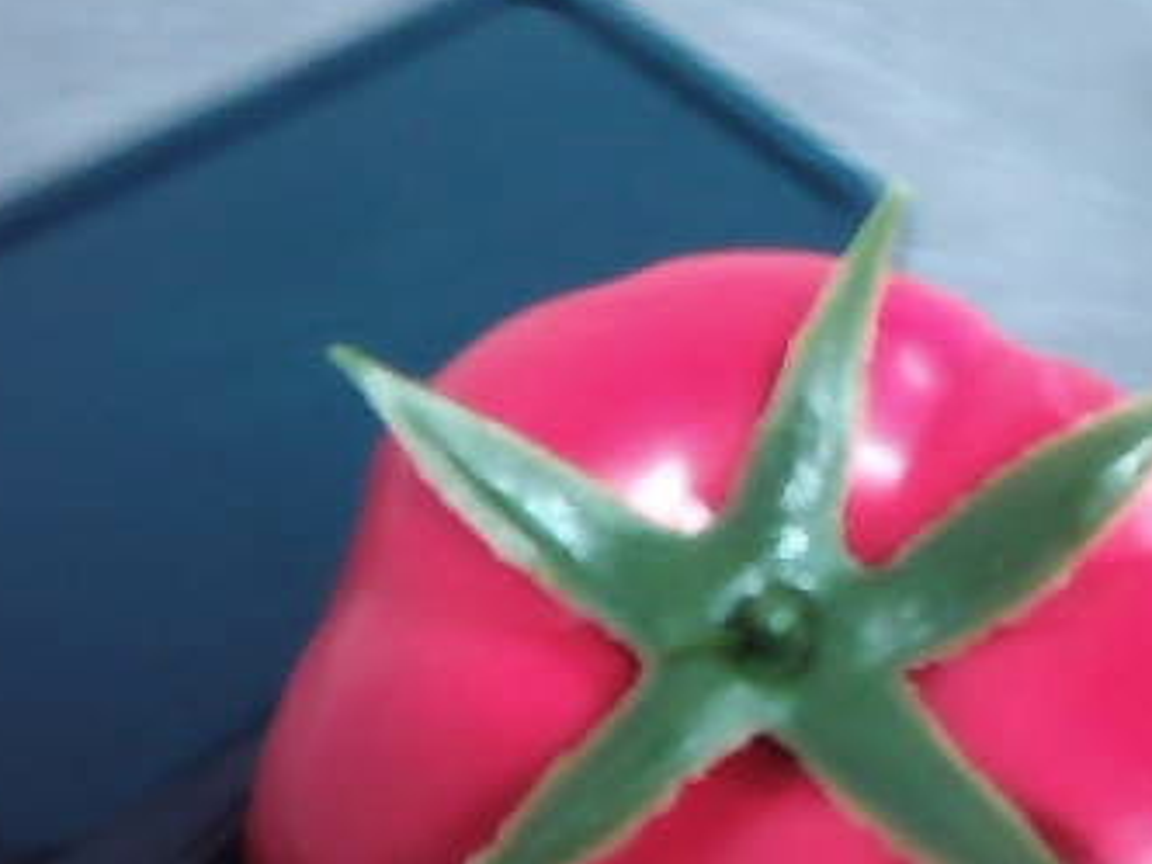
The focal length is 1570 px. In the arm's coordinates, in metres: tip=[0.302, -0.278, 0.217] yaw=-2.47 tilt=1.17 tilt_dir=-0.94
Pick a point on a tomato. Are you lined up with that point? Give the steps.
Tomato: pixel (799, 751)
Going straight down, the gripper lands at: (819, 748)
Offset right in the image: about -0.003 m
Offset up in the image: about -0.015 m
Image right, in the arm's axes = (cos(yaw), sin(yaw)) = (cos(-2.47), sin(-2.47)) = (-0.783, -0.622)
Image up, in the arm's axes = (-sin(yaw), cos(yaw)) = (0.622, -0.783)
Move = offset right * image right + offset up * image up = -0.003 * (-0.783, -0.622) + (-0.015) * (0.622, -0.783) = (-0.007, 0.014) m
New position = tip + move = (0.302, -0.278) + (-0.007, 0.014) = (0.295, -0.264) m
Length of the move = sqrt((-0.007)^2 + 0.014^2) = 0.016 m
Lined up (within 0.02 m)? 0.016 < 0.02, so yes
